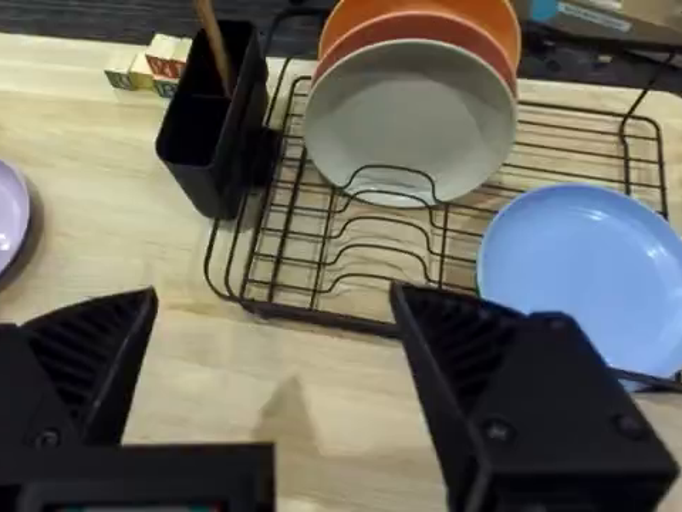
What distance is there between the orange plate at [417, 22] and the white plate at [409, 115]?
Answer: 8.2 centimeters
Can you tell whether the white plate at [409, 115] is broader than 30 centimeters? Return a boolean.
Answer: False
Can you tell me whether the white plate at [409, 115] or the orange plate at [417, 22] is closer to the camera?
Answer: The orange plate
